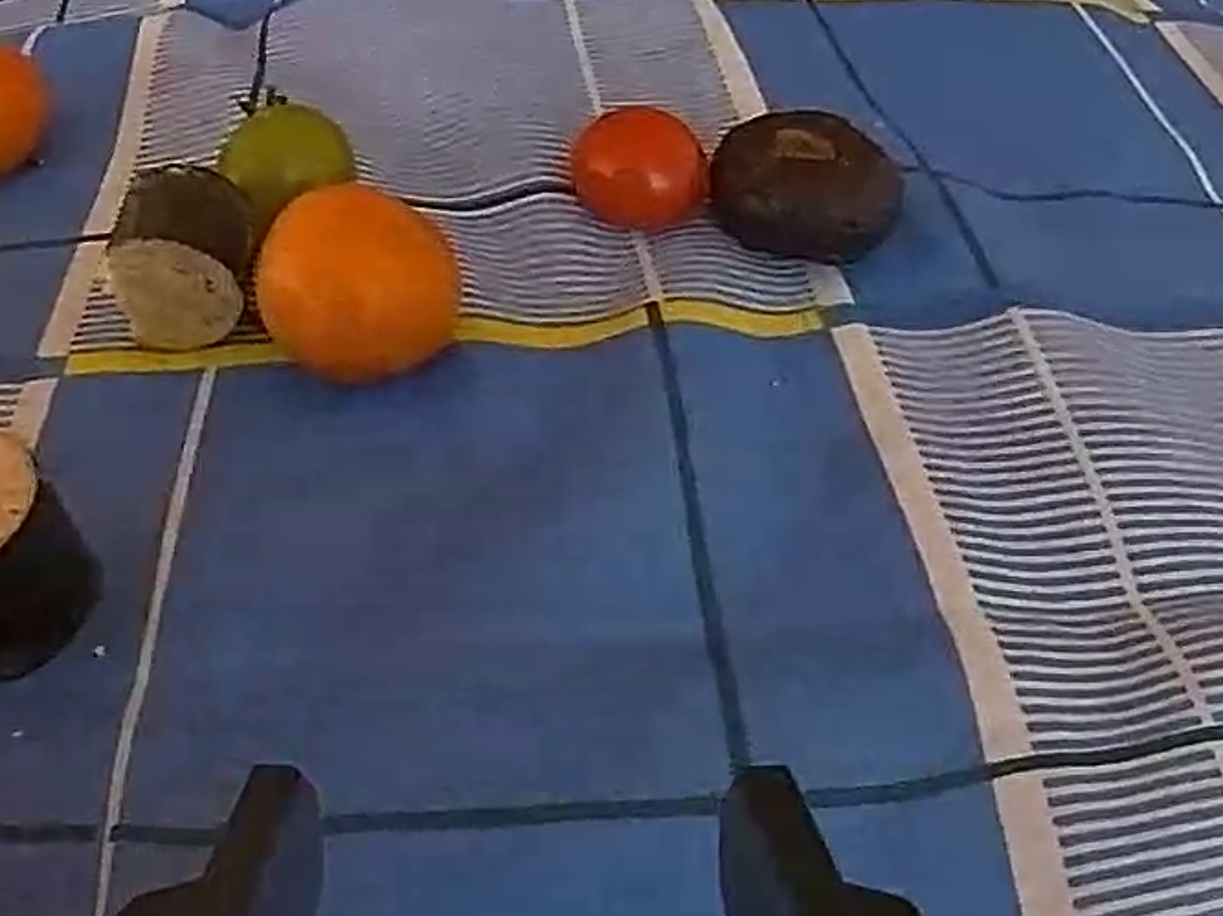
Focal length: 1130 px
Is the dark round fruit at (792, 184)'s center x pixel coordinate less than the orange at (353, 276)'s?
No.
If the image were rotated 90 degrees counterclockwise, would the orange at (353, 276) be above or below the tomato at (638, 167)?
Below.
